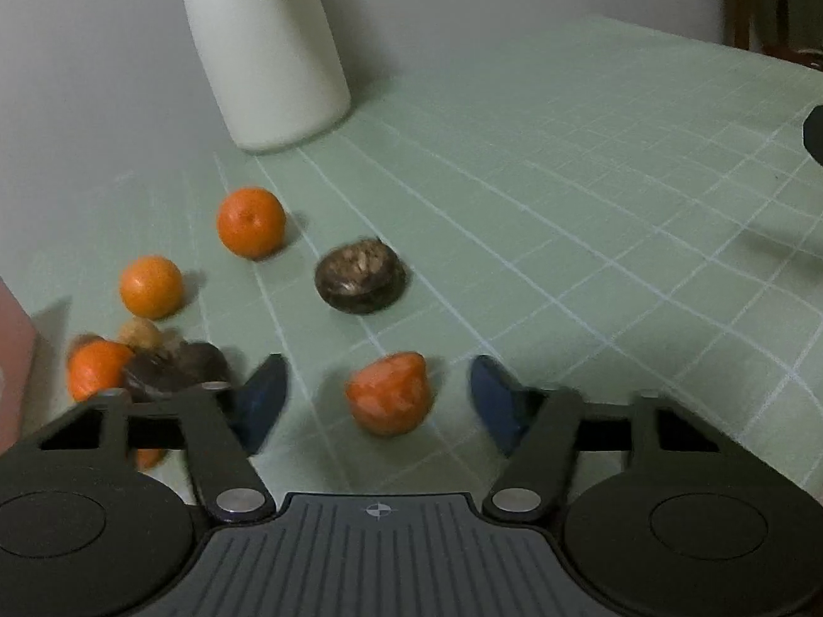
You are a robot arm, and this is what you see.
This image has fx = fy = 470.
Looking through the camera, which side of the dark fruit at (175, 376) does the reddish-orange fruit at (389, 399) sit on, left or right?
Right
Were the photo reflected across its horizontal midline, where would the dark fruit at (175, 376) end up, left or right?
Left
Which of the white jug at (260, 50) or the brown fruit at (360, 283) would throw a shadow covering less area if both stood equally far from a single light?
The brown fruit
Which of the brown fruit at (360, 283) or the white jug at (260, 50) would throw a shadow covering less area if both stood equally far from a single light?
The brown fruit
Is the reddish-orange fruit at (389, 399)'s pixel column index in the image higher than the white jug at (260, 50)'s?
Yes
